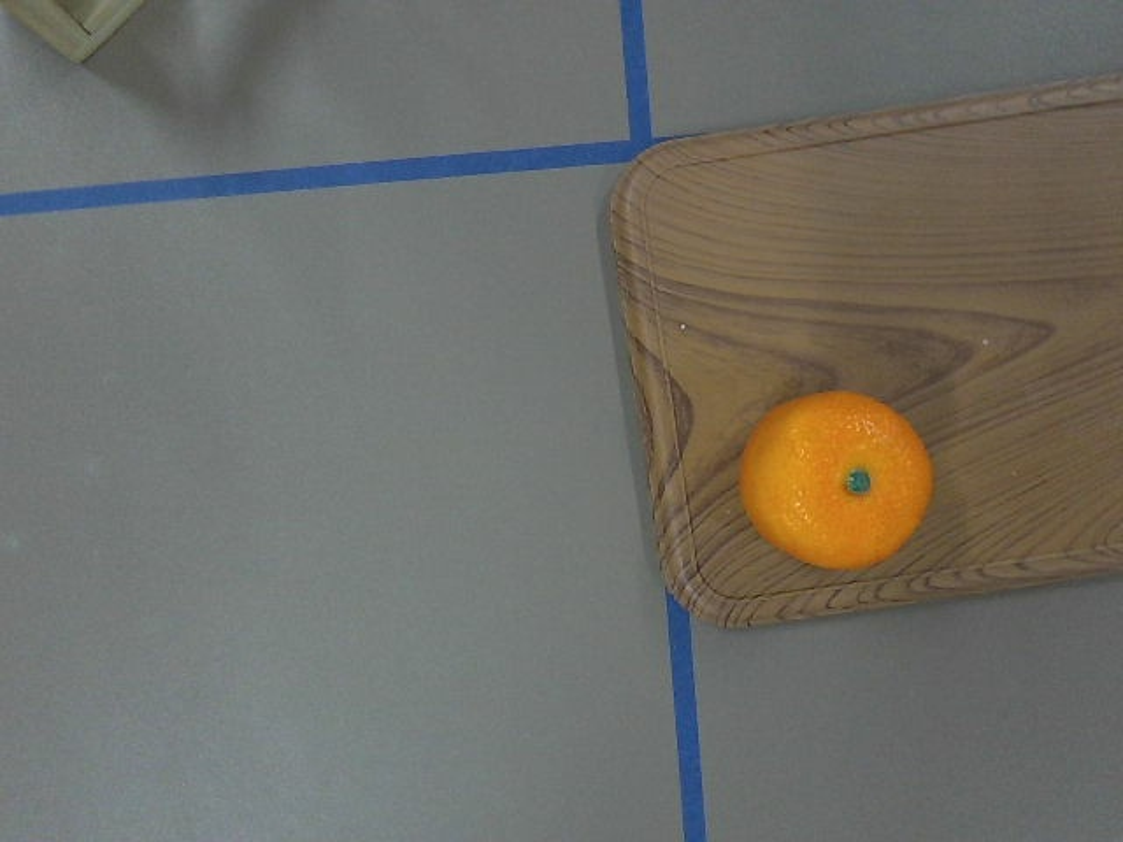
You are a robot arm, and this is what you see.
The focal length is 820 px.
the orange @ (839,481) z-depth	0.308 m
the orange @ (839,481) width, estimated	0.071 m
